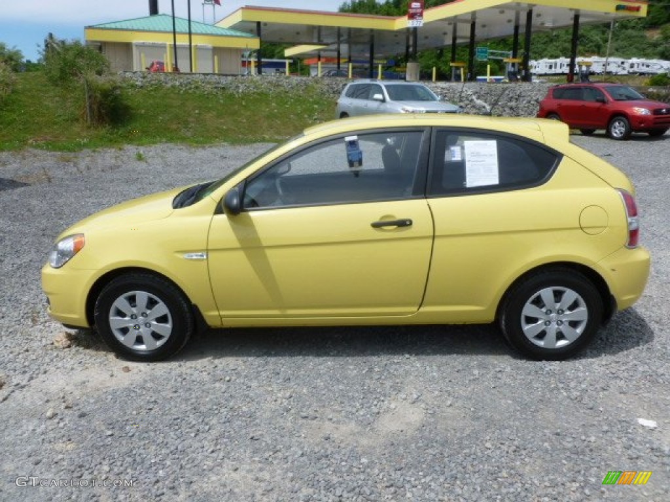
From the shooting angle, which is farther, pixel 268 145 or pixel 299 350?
pixel 268 145

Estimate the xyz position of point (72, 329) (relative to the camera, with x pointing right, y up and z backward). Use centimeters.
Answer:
(-217, -65, -485)

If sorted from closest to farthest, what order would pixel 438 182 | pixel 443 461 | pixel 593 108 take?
pixel 443 461
pixel 438 182
pixel 593 108

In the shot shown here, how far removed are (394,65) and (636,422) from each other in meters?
71.7

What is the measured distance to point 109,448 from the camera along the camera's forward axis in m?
3.25

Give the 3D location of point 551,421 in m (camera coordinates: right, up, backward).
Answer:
(1.26, -1.00, -3.42)

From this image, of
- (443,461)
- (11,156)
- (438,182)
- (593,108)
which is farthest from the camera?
(593,108)

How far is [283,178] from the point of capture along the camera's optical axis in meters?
4.18

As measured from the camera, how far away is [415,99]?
16625mm

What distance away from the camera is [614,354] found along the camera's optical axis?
14.0 feet

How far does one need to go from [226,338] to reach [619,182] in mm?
3129

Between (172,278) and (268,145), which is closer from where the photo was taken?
(172,278)

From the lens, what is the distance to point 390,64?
2554 inches

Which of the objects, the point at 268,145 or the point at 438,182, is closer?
the point at 438,182

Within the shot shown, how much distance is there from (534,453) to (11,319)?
14.4 ft

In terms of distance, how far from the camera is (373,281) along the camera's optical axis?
403 centimetres

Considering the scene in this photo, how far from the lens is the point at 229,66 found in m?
37.3

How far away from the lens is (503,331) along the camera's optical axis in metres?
4.14

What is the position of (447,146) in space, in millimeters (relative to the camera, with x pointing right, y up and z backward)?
(786, 736, -4105)

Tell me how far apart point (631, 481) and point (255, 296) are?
2496mm

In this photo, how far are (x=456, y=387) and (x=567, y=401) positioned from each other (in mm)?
679

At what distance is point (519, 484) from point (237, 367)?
81.5 inches

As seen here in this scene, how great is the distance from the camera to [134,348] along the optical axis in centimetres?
423
